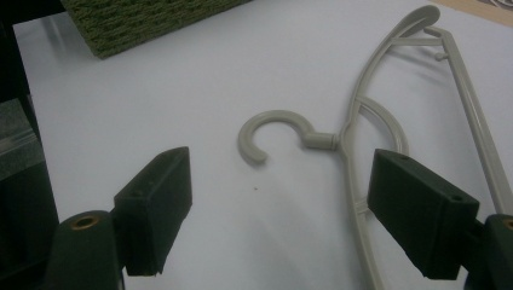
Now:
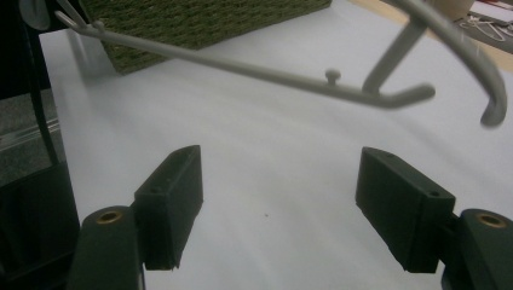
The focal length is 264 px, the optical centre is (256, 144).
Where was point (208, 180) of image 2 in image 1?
[193, 158]
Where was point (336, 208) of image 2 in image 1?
[331, 177]
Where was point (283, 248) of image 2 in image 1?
[275, 221]
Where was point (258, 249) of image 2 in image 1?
[247, 224]
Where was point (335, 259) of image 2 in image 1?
[331, 229]
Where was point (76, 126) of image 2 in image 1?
[53, 113]
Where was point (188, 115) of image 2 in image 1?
[170, 94]
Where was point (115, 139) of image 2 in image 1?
[94, 123]
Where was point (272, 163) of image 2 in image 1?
[261, 136]
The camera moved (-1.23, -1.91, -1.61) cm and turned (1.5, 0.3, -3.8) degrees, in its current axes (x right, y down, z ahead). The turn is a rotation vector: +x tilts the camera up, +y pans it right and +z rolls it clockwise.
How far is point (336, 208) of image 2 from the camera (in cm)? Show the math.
Same point in image 1: (331, 177)
Lens distortion: small
Without the rotation = (331, 177) rotated by (-1.5, -0.3, 3.8) degrees = (327, 189)
Shift in y = 189 - 208 = -19 px
Pixels from centre = 189 - 144 = 45 px
Depth = (focal length * move down - pixels from centre * move ahead) / shift = (264 * (-1.91) - 45 * (-1.61)) / (-19) = (-504.24 - (-72.45)) / (-19) = -431.79 / (-19) = 22.7 cm
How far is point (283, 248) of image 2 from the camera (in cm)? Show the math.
Same point in image 1: (275, 221)
Lens distortion: small
Without the rotation = (275, 221) rotated by (-1.5, -0.3, 3.8) degrees = (268, 230)
Shift in y = 230 - 248 = -18 px
Pixels from centre = 230 - 144 = 86 px
Depth = (focal length * move down - pixels from centre * move ahead) / shift = (264 * (-1.91) - 86 * (-1.61)) / (-18) = (-504.24 - (-138.46)) / (-18) = -365.78 / (-18) = 20.3 cm
